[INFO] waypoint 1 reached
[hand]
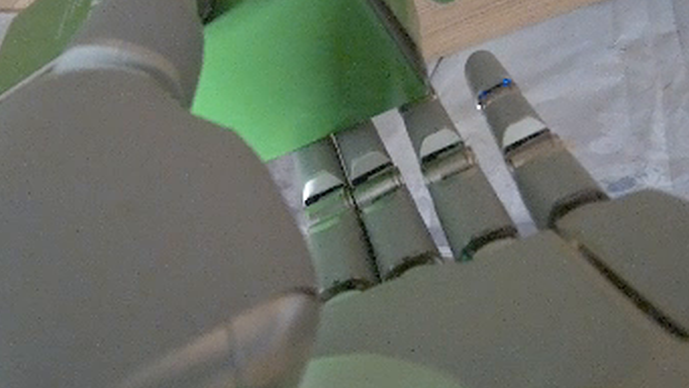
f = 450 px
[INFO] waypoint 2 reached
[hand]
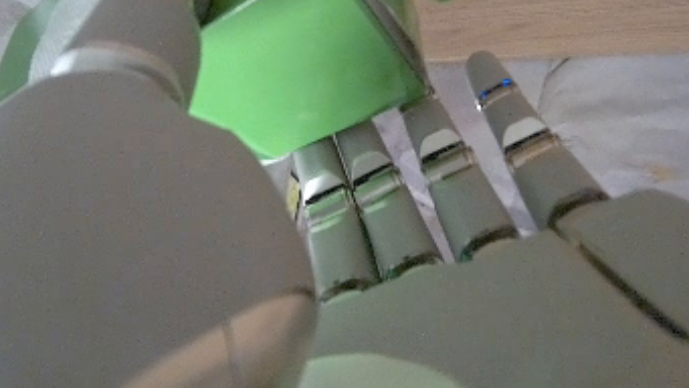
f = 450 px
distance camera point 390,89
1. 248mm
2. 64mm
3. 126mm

3

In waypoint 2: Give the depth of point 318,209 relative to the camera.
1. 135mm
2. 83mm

1

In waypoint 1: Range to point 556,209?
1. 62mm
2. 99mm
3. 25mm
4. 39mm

2

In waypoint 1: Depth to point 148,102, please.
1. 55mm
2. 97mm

1

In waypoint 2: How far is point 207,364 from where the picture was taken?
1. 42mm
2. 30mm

1

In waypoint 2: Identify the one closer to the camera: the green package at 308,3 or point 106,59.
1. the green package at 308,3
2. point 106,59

2

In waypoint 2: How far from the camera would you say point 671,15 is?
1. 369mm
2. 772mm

1

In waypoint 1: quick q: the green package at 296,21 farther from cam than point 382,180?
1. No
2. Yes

1

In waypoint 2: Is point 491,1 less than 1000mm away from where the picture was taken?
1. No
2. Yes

2

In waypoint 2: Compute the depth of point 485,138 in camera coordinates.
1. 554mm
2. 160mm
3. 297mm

1

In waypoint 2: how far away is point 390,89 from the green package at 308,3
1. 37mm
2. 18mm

1

